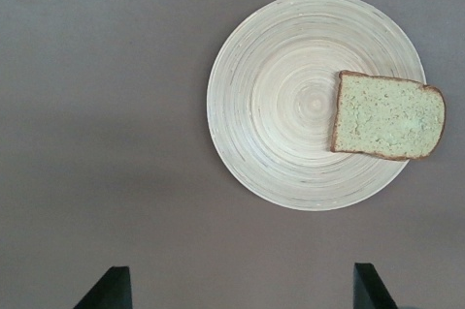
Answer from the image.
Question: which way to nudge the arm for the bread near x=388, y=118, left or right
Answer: right

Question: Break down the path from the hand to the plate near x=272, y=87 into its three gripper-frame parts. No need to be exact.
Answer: right by 2 cm, up by 9 cm, forward by 39 cm

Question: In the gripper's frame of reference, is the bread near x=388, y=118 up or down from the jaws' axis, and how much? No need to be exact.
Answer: up by 5 cm

